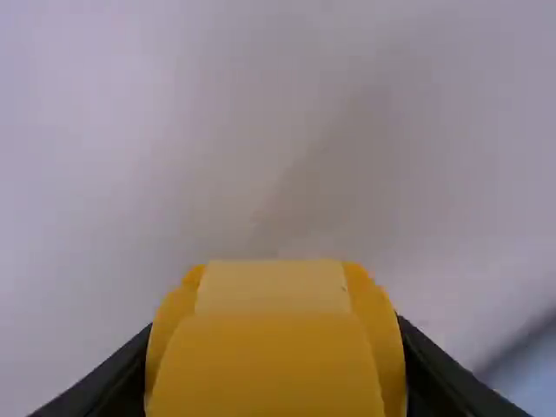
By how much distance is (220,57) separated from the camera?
106 mm

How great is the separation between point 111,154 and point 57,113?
19mm

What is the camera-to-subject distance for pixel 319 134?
12.0cm

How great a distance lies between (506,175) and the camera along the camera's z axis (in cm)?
13.9

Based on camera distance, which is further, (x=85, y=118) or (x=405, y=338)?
(x=85, y=118)

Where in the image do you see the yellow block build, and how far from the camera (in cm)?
(268, 370), 5.6 cm

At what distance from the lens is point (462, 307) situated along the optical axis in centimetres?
16.4

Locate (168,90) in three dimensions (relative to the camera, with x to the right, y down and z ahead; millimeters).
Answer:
(-35, -38, 107)

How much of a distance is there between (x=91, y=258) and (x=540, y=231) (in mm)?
191

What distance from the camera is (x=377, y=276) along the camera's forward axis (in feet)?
0.488

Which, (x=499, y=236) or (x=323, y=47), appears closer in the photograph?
(x=323, y=47)

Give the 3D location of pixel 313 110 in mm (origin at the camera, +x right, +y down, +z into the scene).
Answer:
(12, -35, 116)

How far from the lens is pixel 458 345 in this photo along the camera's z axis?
0.572 ft

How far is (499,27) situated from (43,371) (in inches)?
8.60

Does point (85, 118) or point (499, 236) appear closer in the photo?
point (85, 118)

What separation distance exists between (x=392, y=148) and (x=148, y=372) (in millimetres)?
106

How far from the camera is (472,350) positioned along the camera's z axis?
17.7cm

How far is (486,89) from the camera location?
12.3cm
